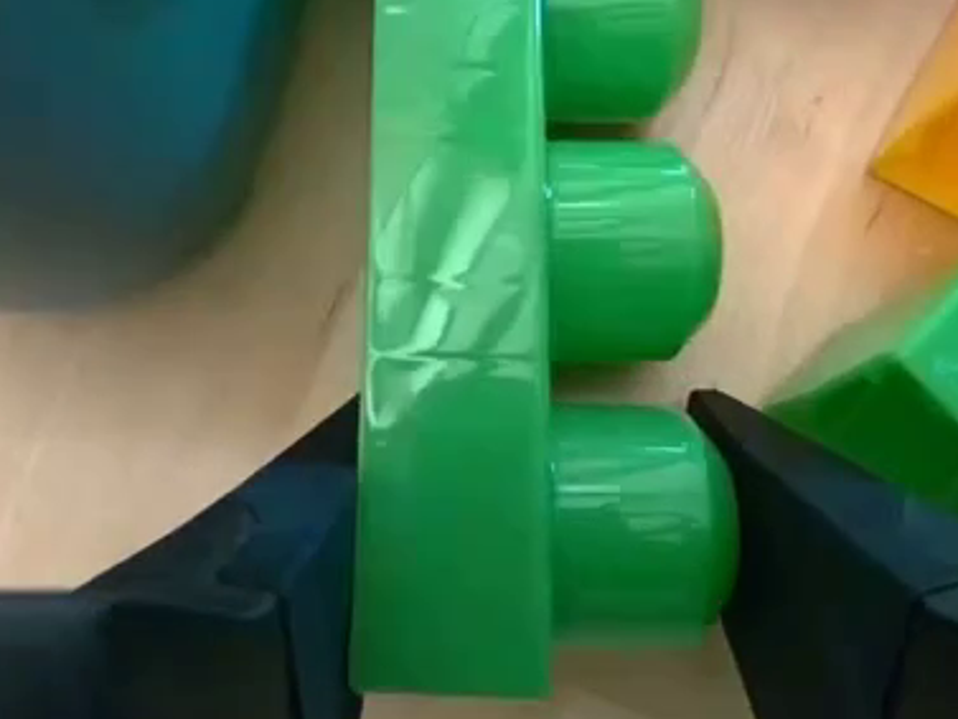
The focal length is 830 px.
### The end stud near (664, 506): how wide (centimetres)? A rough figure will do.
2cm

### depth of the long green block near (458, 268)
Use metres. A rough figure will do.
0.08m

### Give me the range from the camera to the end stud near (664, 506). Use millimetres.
79mm

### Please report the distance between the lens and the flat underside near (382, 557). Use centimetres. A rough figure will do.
8cm

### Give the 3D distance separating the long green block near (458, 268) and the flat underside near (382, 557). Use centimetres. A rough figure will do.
3cm

